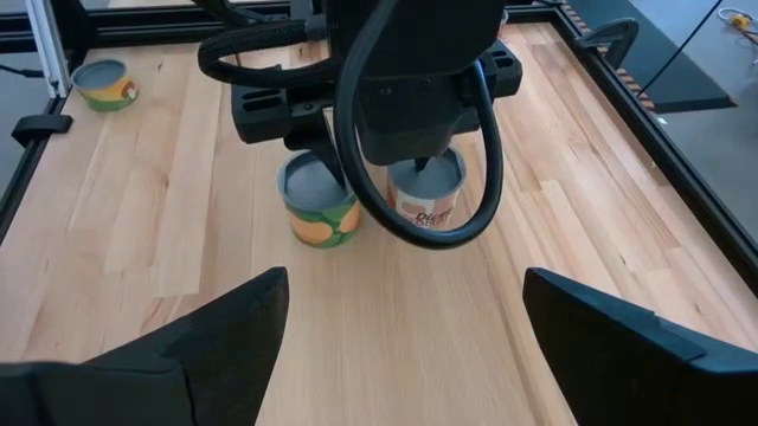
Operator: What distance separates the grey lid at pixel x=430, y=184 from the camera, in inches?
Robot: 12.3in
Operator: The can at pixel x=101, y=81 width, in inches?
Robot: 2.2in
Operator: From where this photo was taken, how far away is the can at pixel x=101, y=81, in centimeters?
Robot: 47.3cm
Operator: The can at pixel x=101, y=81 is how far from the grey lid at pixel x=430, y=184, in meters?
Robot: 0.441m
